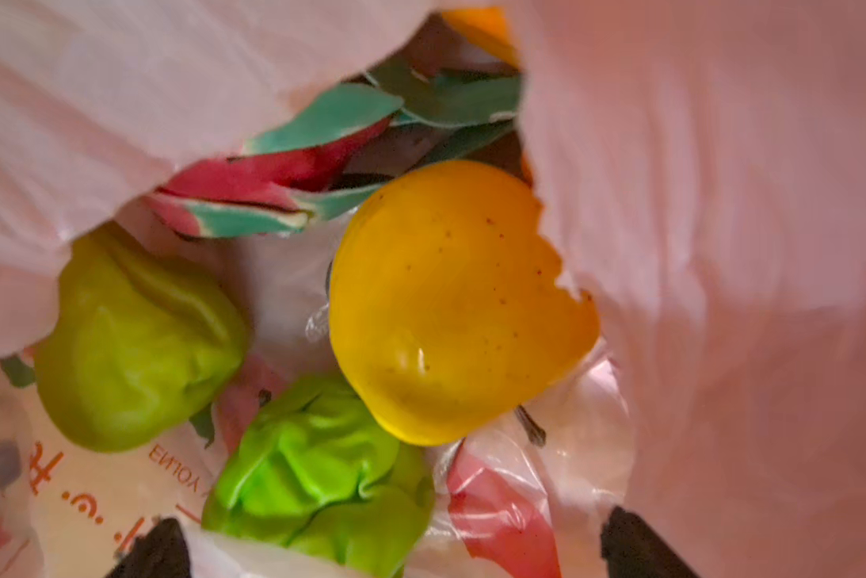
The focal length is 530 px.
**Question:** If someone behind the camera can't find the yellow fruit at x=461, y=330, should I say check to the right or left of the green fruit at x=144, y=350?
**Answer:** right

**Question:** A curtain drawn across the picture starting from the left side would cover which first, the green fruit at x=144, y=350 or the yellow fruit at x=461, y=330?
**Answer:** the green fruit

